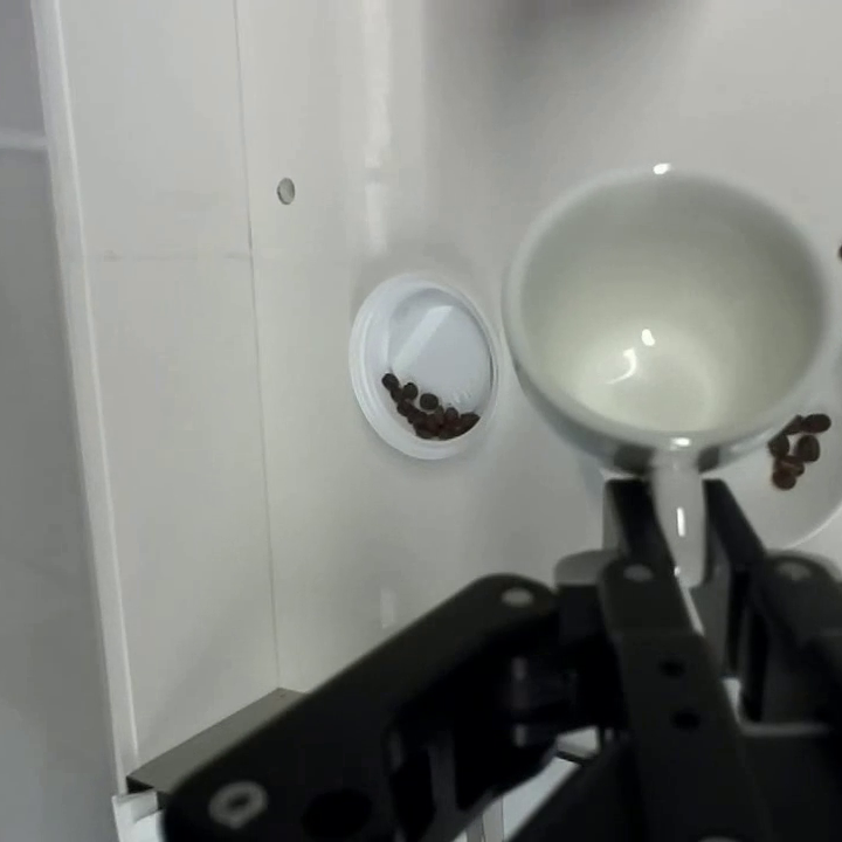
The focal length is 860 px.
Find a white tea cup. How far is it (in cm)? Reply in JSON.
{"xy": [668, 291], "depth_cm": 18.5}
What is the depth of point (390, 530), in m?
0.479
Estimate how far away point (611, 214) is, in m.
0.171
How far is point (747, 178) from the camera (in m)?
0.343
